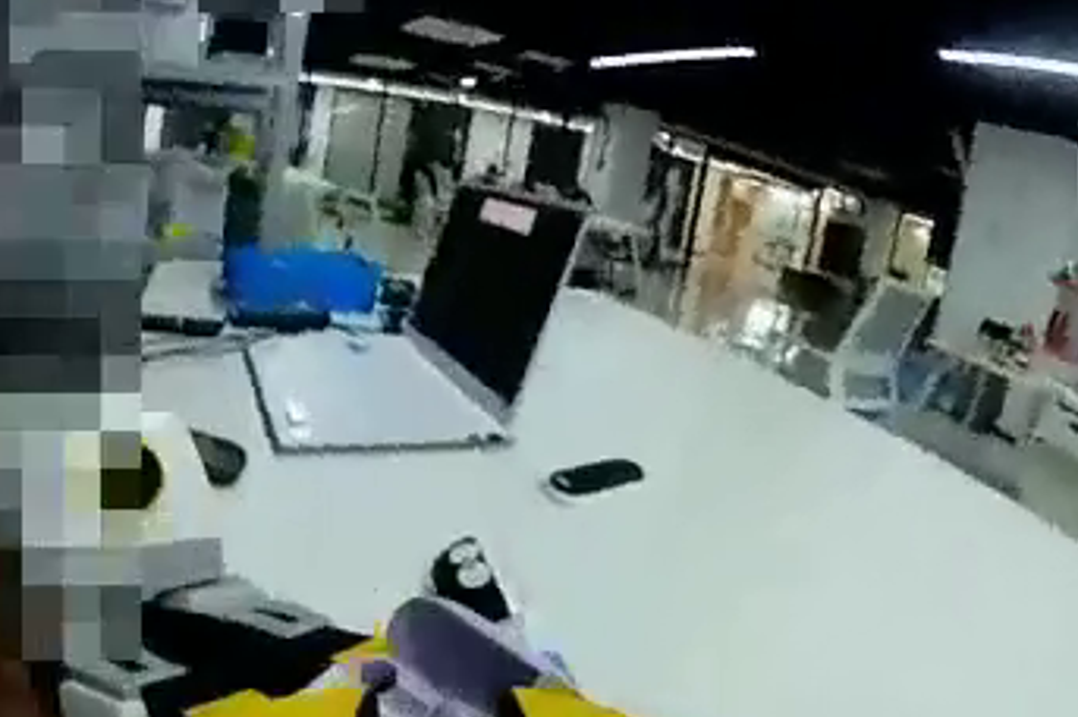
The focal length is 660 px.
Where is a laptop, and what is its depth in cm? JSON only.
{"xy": [444, 382], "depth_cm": 84.1}
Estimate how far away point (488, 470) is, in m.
0.649
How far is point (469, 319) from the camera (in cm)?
82.3
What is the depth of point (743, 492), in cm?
67.4
